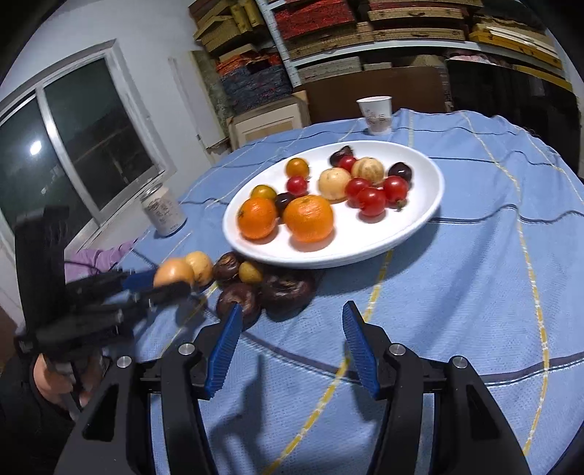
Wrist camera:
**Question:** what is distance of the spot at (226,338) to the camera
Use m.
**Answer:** 0.090

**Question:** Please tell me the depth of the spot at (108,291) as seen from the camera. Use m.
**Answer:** 0.165

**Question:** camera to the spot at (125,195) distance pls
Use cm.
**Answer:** 107.2

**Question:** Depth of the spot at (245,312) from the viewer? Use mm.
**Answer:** 172

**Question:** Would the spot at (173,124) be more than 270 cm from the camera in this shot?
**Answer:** No

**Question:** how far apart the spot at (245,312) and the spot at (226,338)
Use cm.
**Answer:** 8.4

